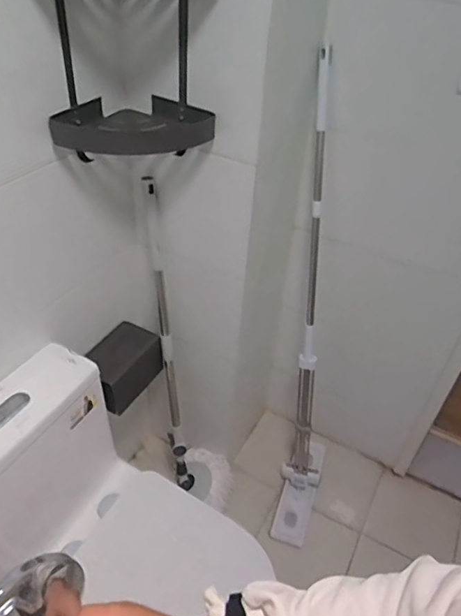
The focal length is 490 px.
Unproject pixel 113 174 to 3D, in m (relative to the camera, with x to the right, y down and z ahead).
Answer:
(-0.257, -0.297, 1.122)

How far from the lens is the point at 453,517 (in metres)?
1.786

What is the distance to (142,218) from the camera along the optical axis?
3.989 feet

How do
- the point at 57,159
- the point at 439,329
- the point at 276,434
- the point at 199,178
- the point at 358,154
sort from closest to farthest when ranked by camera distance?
the point at 57,159 < the point at 199,178 < the point at 358,154 < the point at 439,329 < the point at 276,434

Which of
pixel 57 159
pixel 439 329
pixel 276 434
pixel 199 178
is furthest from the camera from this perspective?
pixel 276 434

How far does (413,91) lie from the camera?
3.536 feet

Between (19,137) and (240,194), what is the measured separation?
43.3cm

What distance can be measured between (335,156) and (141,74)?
54.6 centimetres

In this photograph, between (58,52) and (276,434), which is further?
(276,434)

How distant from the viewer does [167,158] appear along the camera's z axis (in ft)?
3.625

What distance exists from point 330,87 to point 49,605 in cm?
109.8

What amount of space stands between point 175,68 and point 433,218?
0.706 metres

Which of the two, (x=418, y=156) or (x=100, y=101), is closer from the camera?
(x=100, y=101)

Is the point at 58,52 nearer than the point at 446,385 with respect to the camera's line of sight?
Yes

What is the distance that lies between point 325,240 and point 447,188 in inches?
16.49

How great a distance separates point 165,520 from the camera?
46.53 inches

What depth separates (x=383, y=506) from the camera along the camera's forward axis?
183.2cm

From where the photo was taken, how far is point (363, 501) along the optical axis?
1834mm

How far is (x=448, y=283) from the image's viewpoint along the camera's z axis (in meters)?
1.321

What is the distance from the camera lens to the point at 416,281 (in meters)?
1.384

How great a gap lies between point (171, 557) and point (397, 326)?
939 millimetres

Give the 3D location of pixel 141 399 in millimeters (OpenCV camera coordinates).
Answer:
(-311, 322, 1765)

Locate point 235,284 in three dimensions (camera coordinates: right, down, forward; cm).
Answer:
(1.5, -5.9, 124.1)
